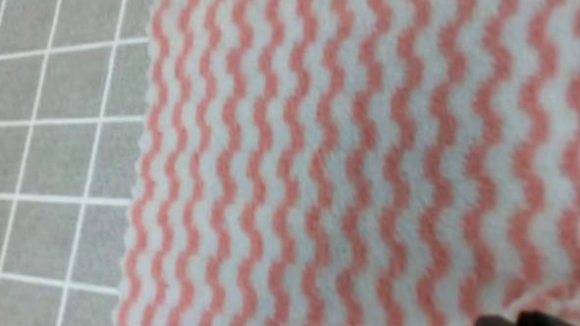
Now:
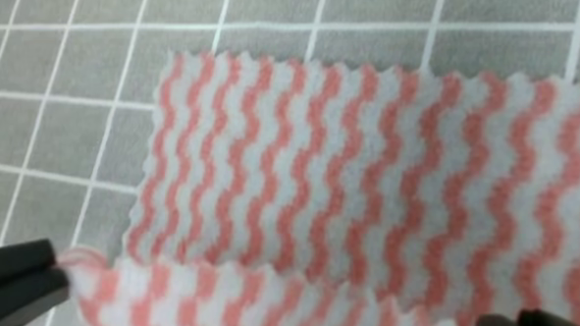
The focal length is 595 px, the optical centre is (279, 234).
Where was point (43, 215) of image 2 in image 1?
[56, 159]
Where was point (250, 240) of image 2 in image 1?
[258, 138]
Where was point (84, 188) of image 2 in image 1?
[93, 126]
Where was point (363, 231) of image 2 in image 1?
[366, 106]
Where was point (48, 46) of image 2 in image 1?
[44, 5]
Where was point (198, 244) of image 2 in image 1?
[209, 153]
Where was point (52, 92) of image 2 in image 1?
[52, 46]
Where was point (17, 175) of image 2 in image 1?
[26, 128]
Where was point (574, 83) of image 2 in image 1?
out of view
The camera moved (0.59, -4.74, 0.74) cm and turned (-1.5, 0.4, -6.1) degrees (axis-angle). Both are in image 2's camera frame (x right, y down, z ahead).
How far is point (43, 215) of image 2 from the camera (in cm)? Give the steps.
Match in image 1: (56, 159)
Lens distortion: small
With the camera's turn undone = (56, 159) rotated by (1.5, -0.4, 6.1) degrees = (60, 119)
Shift in y = 119 − 215 = -96 px
Pixels from centre = 119 − 234 = -115 px
Depth = (focal length × move down − pixels from centre × move ahead) / shift = (595 × (-4.74) − (-115) × 0.74) / (-96) = (-2820.3 − (-85.1)) / (-96) = -2735.2 / (-96) = 28.5 cm
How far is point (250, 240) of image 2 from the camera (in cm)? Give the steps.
Match in image 1: (258, 138)
Lens distortion: small
With the camera's turn undone = (258, 138) rotated by (1.5, -0.4, 6.1) degrees = (265, 120)
Shift in y = 120 − 240 = -120 px
Pixels from centre = 120 − 234 = -114 px
Depth = (focal length × move down − pixels from centre × move ahead) / shift = (595 × (-4.74) − (-114) × 0.74) / (-120) = (-2820.3 − (-84.36)) / (-120) = -2735.94 / (-120) = 22.8 cm
